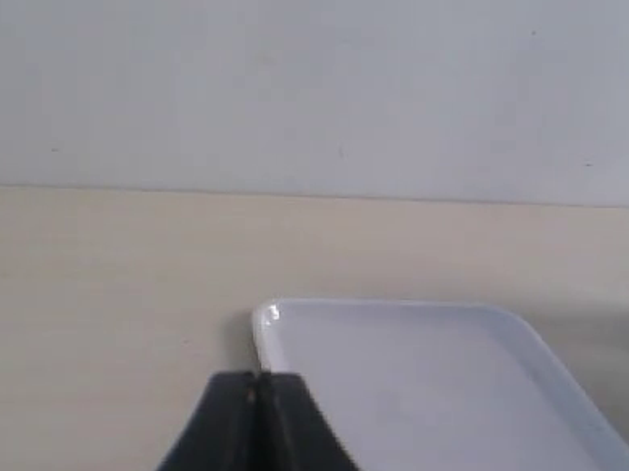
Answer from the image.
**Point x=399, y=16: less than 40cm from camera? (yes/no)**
no

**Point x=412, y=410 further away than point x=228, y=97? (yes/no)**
no

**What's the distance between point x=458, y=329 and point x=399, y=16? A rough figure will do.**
27cm

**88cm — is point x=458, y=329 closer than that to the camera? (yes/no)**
yes

